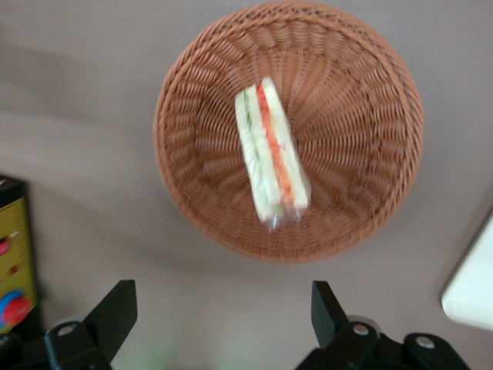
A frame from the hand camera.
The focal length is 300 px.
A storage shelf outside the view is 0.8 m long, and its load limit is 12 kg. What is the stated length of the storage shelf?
The storage shelf is stated to be 0.8 m long.
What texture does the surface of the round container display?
A woven wicker texture.
Alignment to the point near column 474, row 286, two components please: lateral and vertical. (Unit: centimeters)
33.0 to the right and 12.5 down
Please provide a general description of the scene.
A round wicker basket holding a wrapped sandwich rests on a plain grey surface. Two black gripper fingers extend into view from the bottom edge. A yellow and black object with red and blue parts is partly visible at the left, and a white object with a rounded corner is partly visible at the right.
Quick check: fingertips to the round reddish-brown wicker basket near column 177, row 139, along the approach axis, how far in centimeters? Leave out the unit.
21.7
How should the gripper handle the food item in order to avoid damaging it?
Grasp it gently, without squeezing.
